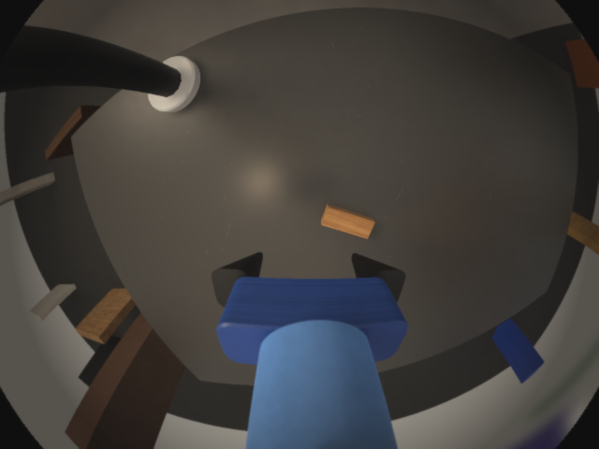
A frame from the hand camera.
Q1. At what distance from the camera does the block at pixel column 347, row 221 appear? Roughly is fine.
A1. Roughly 299 millimetres from the viewpoint.

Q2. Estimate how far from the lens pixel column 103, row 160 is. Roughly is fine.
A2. It's roughly 277 millimetres from the lens.

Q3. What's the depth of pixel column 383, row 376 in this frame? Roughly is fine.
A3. Maybe 1641 millimetres.

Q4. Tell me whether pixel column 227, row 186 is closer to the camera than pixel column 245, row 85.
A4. no

